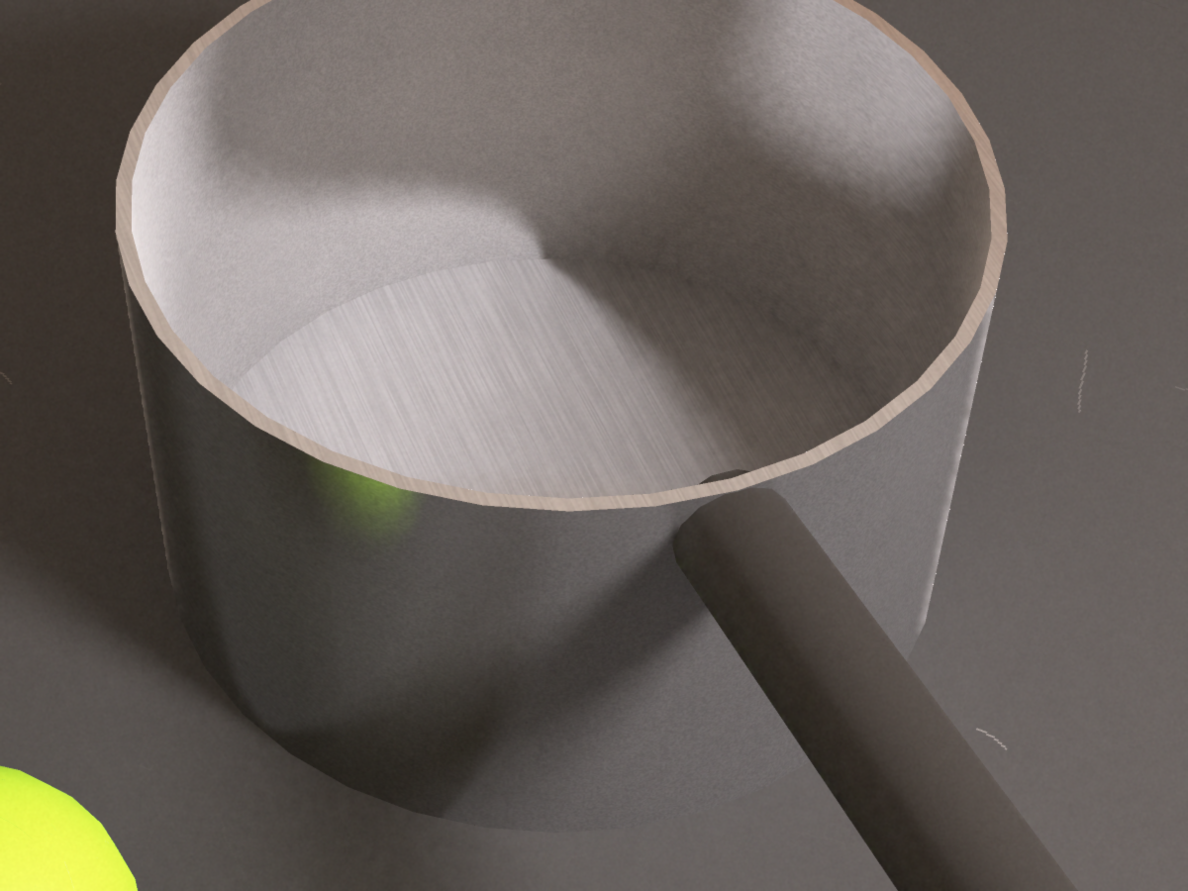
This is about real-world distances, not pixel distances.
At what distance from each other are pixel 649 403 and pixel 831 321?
0.04 meters

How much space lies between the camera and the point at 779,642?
0.47 meters

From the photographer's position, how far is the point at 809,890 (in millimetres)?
553

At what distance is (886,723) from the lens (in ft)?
1.46

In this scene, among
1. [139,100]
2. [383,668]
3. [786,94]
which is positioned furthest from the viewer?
[139,100]

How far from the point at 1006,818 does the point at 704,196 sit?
9.78 inches

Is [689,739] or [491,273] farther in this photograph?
[491,273]

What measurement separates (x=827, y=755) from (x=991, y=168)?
15.2 centimetres

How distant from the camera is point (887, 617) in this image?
0.56 metres

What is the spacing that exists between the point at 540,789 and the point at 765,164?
0.523 feet

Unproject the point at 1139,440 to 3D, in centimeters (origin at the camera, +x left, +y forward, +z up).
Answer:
(-12.2, 64.1, 0.1)

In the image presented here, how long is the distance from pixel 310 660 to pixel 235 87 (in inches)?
4.93

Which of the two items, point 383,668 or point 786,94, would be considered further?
point 786,94

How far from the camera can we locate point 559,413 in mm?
635

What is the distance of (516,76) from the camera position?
2.075 feet

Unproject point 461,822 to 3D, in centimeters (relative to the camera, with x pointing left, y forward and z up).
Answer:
(2.6, 56.2, -7.4)

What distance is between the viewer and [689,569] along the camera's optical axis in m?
0.49

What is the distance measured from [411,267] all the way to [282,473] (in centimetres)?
16.2

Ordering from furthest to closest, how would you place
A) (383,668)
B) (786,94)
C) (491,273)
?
(491,273) → (786,94) → (383,668)

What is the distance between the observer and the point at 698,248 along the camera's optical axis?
659mm

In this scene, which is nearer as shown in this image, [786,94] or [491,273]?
[786,94]

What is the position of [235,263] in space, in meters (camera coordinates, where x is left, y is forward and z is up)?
(0.077, 0.619, 0.039)

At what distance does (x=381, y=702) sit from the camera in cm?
54.1
